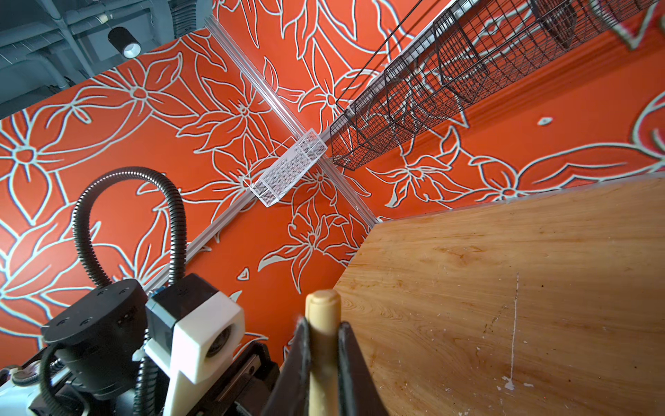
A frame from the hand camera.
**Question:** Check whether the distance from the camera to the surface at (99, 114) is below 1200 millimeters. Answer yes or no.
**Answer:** yes

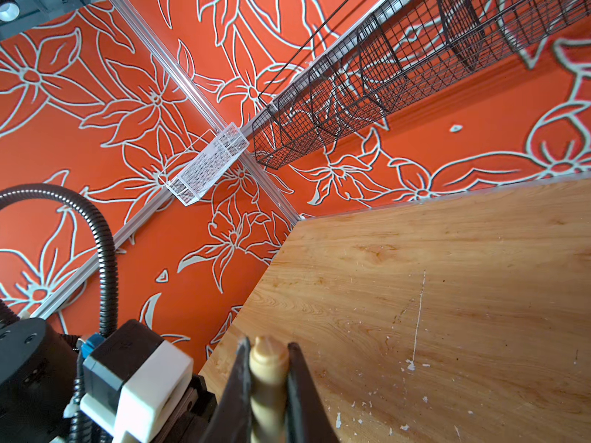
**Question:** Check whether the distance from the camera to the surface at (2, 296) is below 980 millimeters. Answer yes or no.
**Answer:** yes

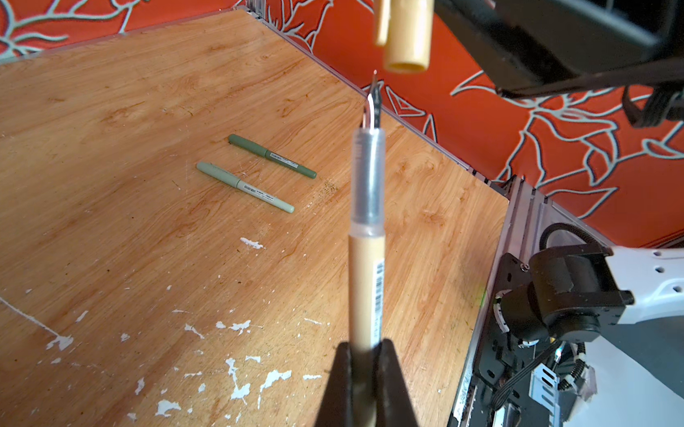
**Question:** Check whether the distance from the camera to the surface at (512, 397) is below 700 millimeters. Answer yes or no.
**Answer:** yes

